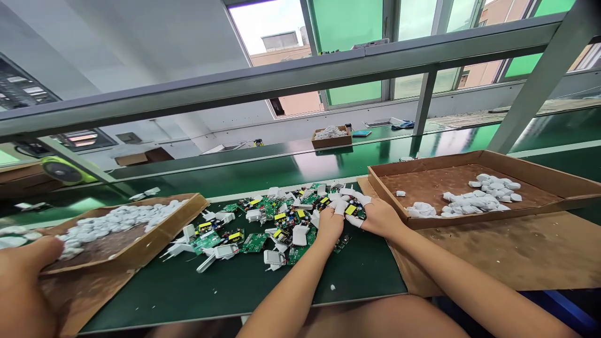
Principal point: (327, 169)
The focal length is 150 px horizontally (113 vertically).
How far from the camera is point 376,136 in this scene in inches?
40.13

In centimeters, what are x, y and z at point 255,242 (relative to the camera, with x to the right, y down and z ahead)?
(-16.5, 22.3, 33.9)

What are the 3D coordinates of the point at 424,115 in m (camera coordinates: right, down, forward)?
(0.534, -0.392, 0.805)

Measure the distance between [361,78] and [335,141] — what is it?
43.0cm

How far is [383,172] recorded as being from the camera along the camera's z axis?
50.7 centimetres

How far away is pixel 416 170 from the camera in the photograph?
0.51m

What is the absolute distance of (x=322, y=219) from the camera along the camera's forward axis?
0.28 metres

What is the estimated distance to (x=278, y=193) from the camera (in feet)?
1.53

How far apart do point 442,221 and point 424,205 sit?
0.157 feet

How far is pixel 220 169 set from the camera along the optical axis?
224.9cm

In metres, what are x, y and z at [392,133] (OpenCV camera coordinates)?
(0.462, -0.333, 1.035)

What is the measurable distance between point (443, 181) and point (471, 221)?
172mm

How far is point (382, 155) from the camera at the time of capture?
3.04 metres

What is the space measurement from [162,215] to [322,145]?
0.80m

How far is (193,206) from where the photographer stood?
481mm

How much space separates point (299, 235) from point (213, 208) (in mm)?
431

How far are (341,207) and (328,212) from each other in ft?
0.10

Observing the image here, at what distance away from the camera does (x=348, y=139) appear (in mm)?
921
